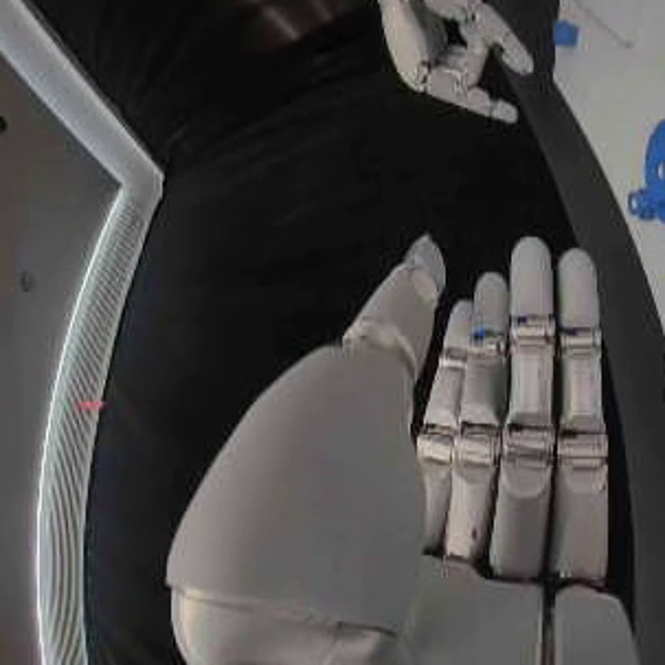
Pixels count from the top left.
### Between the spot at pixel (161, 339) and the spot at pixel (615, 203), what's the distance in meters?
1.242 m

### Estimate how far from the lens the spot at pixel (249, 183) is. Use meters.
1.153 m

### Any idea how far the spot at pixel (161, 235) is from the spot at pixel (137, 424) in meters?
0.760 m

